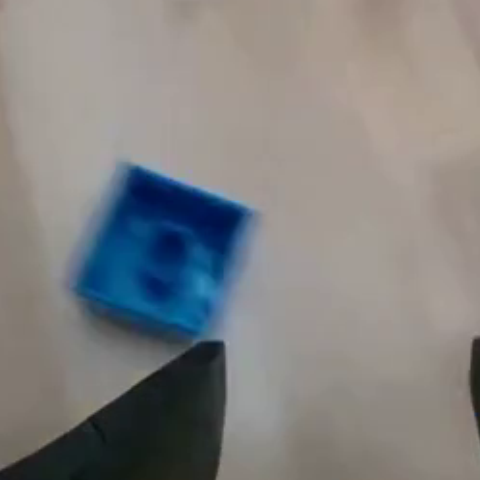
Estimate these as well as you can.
<question>To centre the blue block seen at (x=155, y=280) by trimming the frame, which side should I trim, right or left?</question>
<answer>right</answer>
<question>Cropping away the half of the image without the blue block seen at (x=155, y=280), which half would be kept, left or right?</question>
<answer>left</answer>
